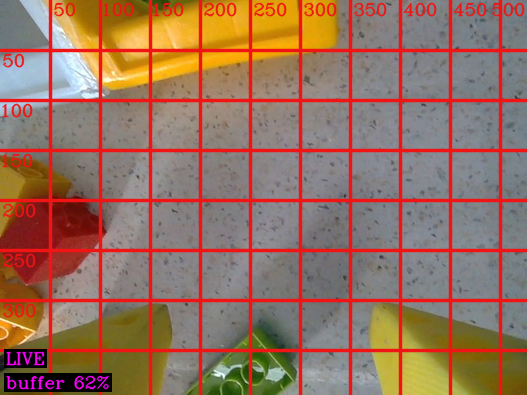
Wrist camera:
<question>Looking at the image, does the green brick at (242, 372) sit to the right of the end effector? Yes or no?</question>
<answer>No</answer>
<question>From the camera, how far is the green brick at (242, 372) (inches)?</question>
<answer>Somewhere near 6.4in.</answer>
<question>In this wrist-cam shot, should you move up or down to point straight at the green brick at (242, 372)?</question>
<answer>Down, in the camera frame.</answer>
